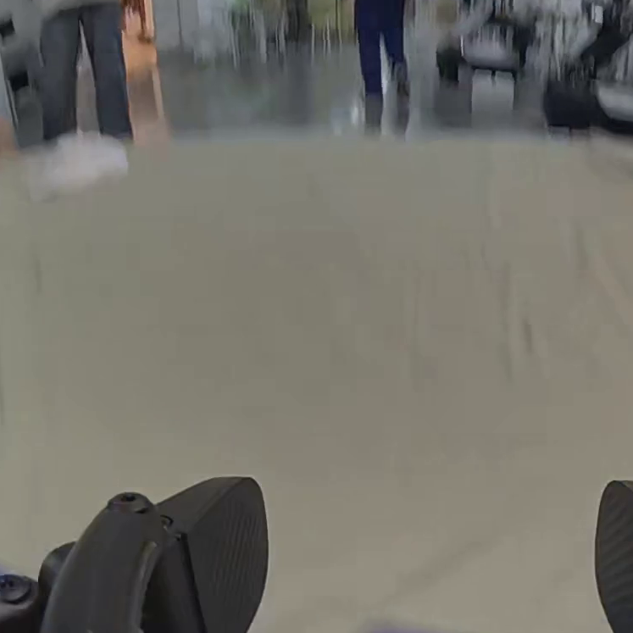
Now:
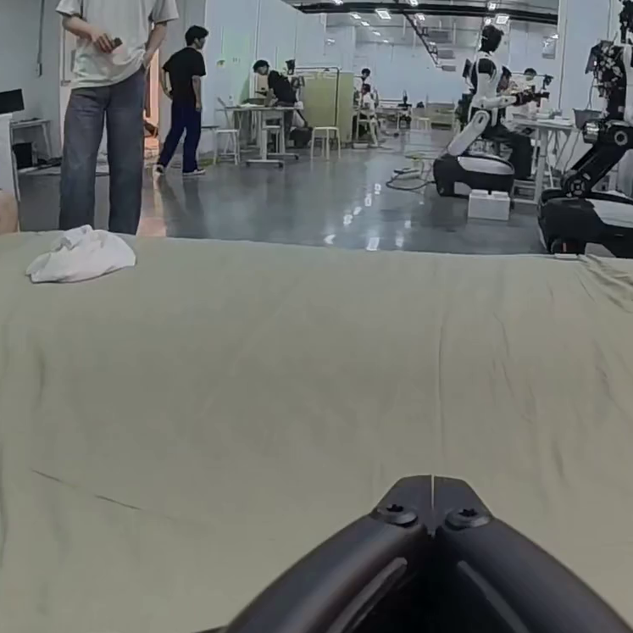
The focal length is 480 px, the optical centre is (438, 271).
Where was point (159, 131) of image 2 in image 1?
[155, 39]
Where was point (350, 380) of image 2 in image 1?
[330, 260]
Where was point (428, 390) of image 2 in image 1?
[405, 267]
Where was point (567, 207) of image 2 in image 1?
[570, 93]
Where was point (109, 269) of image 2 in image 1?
[102, 179]
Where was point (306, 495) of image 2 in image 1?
[280, 370]
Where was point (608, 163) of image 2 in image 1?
[613, 48]
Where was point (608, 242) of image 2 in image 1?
[610, 127]
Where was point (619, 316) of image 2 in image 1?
[607, 197]
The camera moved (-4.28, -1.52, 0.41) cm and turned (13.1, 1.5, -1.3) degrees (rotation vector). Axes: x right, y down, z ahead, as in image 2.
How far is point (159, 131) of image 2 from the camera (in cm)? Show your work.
Same point in image 1: (155, 39)
Lens distortion: too large to triangulate
Estimated depth ≈ 629.3 cm
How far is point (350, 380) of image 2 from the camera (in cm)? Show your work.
Same point in image 1: (330, 260)
Lens distortion: small
With the camera's turn undone = (330, 260) rotated by (-13.1, -1.5, 1.3) degrees = (313, 369)
Shift in x = 313 − 350 = -37 px
Pixels from centre = 313 − 438 = -125 px
Depth = (focal length × move right − pixels from centre × move ahead) / shift = (480 × (-4.28) − (-125) × 0.41) / (-37) = (-2054.4 − (-51.25)) / (-37) = -2003.15 / (-37) = 54.1 cm
